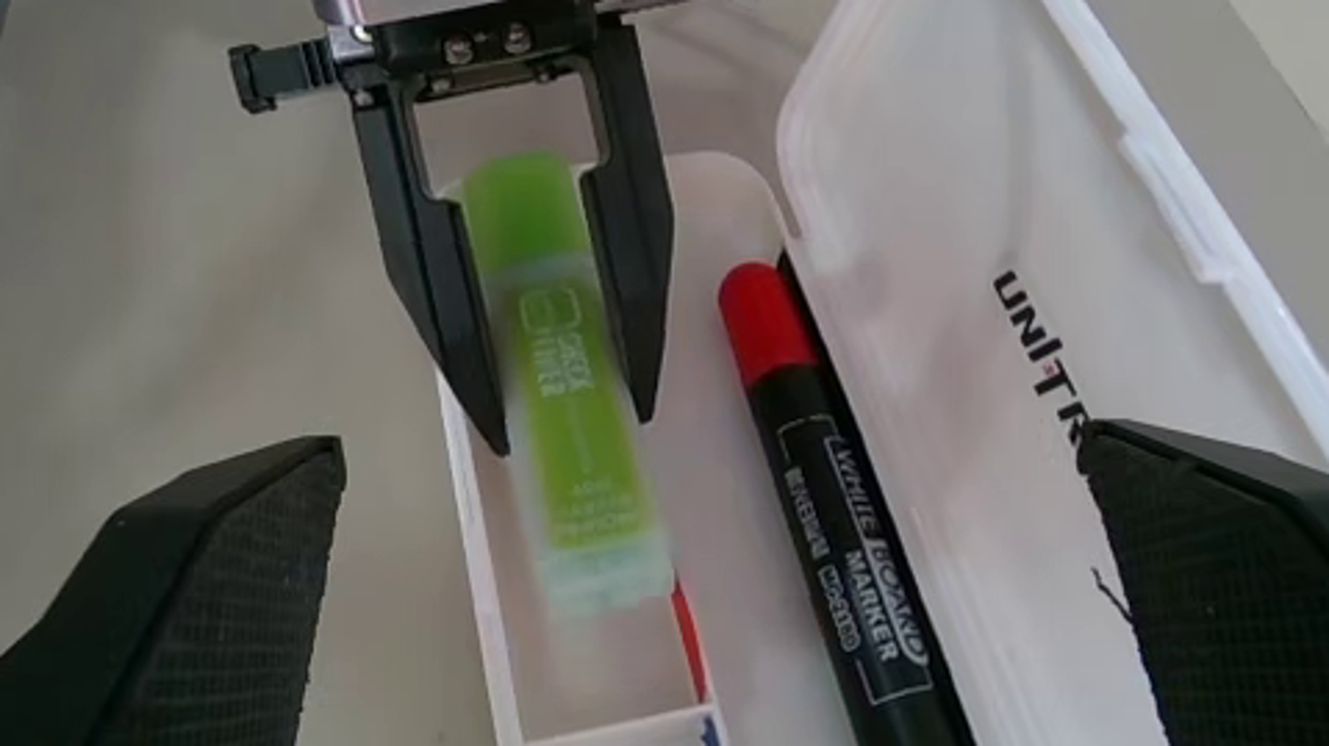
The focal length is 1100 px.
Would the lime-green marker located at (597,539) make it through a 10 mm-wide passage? No
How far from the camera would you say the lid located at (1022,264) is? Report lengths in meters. About 0.190 m from the camera.
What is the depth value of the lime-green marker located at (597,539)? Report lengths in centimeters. I'd estimate 20.0 cm.
